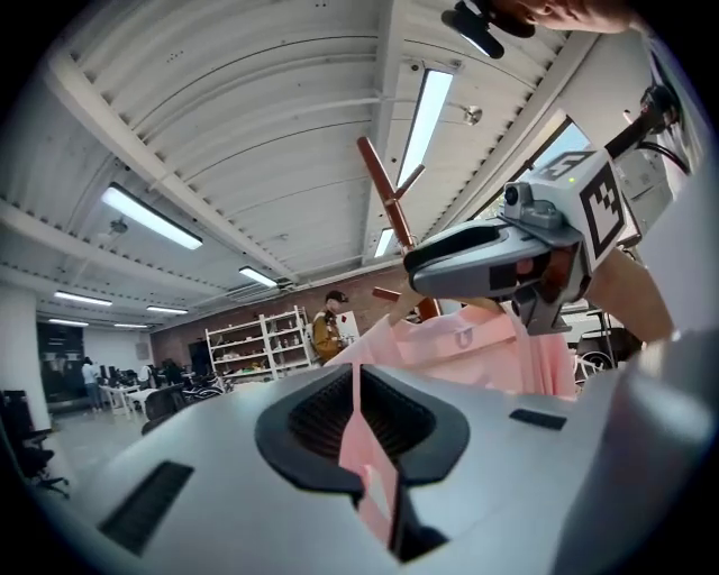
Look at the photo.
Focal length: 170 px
What distance is the point at [348, 306] from the camera at? Tell me briefly.

About 432 centimeters.

Do you think the point at [454, 249] or the point at [447, 289] is closer to the camera? Tell me briefly.

The point at [447, 289] sits closer.

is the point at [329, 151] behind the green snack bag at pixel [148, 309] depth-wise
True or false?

This image doesn't seem to have a green snack bag in it.

